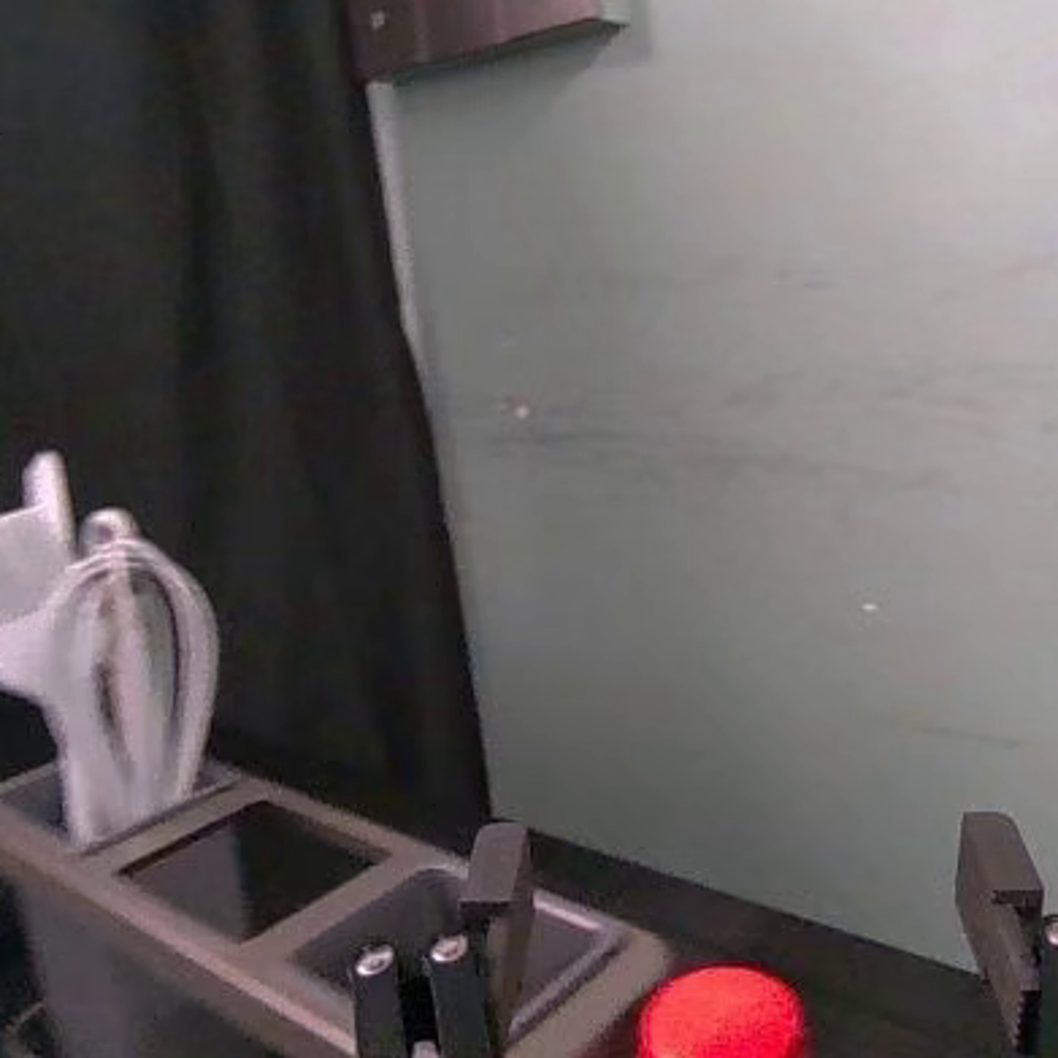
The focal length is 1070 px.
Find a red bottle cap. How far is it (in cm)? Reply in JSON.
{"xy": [718, 1018], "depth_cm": 19.5}
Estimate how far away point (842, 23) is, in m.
0.679
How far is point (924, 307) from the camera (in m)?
0.695
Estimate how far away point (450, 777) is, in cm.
104.0
